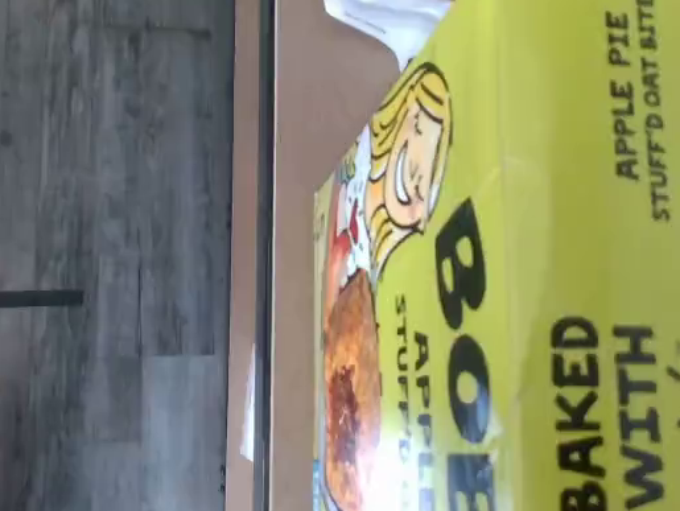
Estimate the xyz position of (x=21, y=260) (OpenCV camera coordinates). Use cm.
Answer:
(-37.6, 0.7, 95.5)

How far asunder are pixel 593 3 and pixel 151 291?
2.908 feet

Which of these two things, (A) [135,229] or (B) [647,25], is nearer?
(B) [647,25]

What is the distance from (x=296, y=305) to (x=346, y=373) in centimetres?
5.9

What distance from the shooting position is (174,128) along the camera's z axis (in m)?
1.019

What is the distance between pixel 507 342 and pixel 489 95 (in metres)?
0.041

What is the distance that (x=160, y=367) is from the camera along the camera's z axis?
95.3 centimetres

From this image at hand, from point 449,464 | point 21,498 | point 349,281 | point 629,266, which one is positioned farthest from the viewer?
point 21,498

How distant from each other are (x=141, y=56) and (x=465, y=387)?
97.7 centimetres

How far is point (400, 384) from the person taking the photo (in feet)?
0.559

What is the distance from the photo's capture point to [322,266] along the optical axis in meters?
0.246

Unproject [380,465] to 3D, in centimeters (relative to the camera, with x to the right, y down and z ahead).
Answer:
(0.9, 4.8, 18.1)

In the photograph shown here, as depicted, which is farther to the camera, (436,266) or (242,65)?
(242,65)

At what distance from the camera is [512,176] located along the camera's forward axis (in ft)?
0.411

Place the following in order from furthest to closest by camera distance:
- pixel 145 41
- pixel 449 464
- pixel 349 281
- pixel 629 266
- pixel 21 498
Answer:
pixel 145 41 → pixel 21 498 → pixel 349 281 → pixel 449 464 → pixel 629 266

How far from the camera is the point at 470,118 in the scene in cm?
13.7

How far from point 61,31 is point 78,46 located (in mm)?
29

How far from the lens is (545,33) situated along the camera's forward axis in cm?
12.9

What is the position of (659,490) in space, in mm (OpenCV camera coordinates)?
(47, 34, 115)

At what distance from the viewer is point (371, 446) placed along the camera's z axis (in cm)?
18.9

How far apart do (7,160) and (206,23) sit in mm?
305

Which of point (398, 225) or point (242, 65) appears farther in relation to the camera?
point (242, 65)

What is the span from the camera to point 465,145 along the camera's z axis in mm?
138
